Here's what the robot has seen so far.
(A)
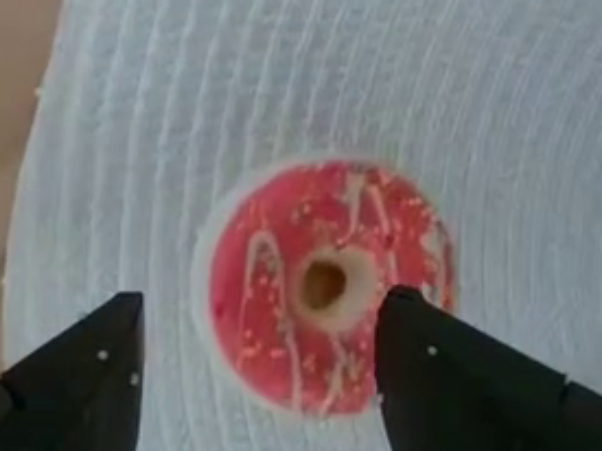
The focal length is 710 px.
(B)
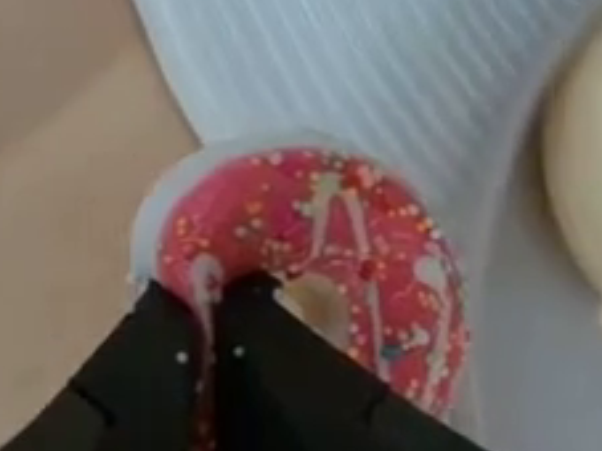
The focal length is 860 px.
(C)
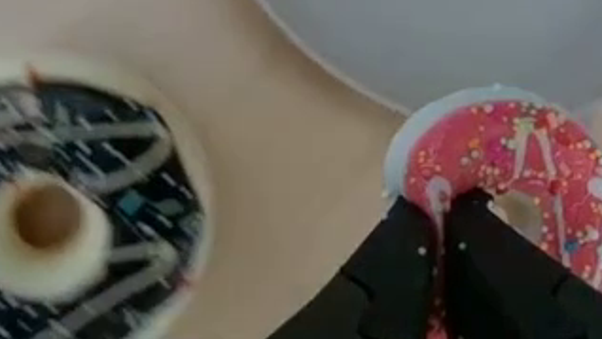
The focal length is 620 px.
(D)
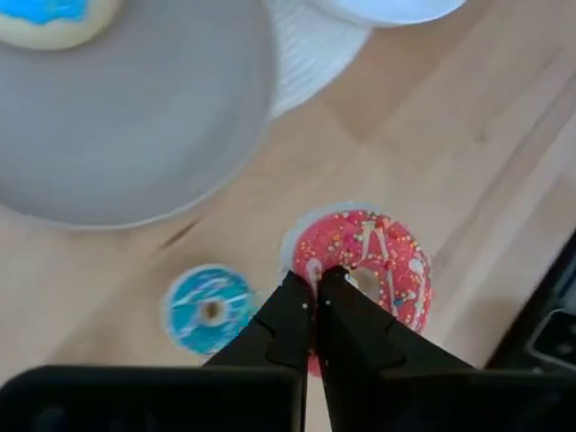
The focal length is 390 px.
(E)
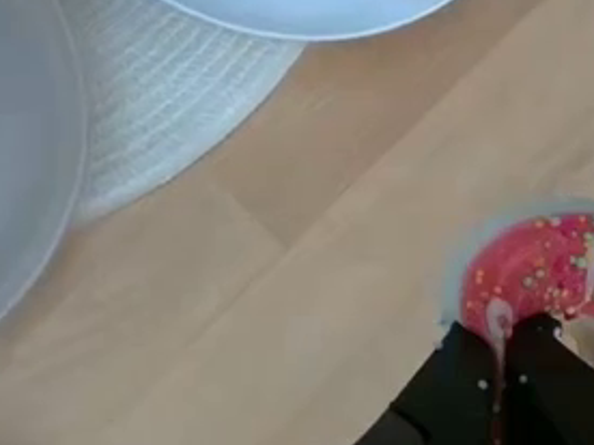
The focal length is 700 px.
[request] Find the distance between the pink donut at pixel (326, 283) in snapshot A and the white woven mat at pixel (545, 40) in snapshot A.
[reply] 7.0 centimeters
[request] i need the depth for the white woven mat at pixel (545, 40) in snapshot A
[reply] 15.0 centimeters
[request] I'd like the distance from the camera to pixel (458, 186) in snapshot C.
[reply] 10.0 centimeters
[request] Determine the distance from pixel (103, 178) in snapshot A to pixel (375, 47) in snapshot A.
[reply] 5.8 centimeters
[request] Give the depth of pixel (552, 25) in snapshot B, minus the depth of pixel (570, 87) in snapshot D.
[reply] -14.7 centimeters
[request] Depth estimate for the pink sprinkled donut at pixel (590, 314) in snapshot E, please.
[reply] 9.9 centimeters
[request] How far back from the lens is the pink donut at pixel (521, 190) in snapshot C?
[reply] 10.2 centimeters
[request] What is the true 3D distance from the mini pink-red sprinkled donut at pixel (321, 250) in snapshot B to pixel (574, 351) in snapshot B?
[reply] 11.8 centimeters
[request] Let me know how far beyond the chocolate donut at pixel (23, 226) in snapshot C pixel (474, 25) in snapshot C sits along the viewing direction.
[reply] 3.3 centimeters
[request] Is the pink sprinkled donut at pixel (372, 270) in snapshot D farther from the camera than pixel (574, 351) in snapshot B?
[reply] no
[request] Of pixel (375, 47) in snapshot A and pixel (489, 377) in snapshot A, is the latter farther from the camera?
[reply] no
